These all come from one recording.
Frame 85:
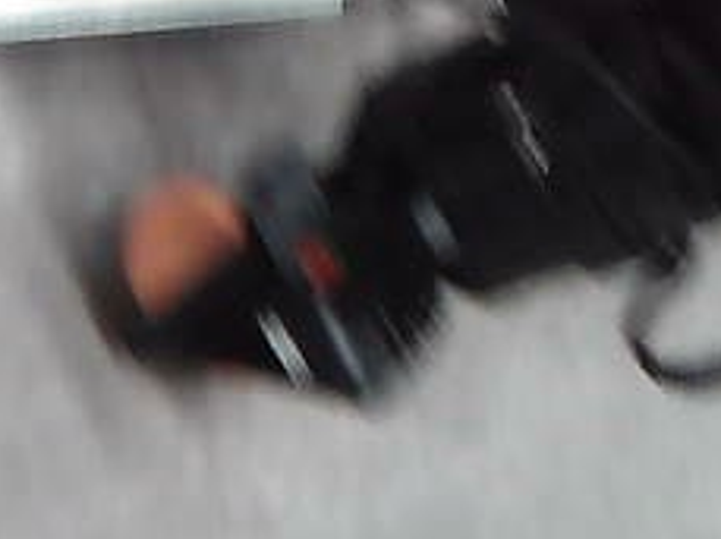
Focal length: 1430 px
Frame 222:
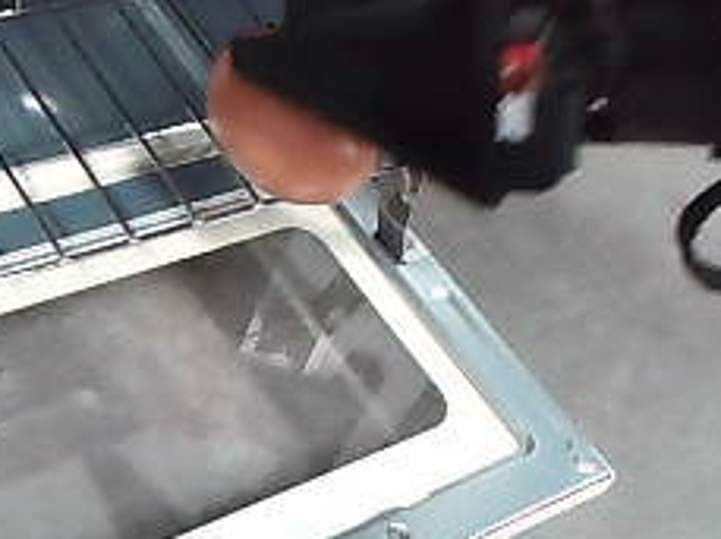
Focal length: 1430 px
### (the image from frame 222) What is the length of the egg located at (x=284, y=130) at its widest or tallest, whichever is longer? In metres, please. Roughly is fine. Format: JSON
{"answer_m": 0.05}

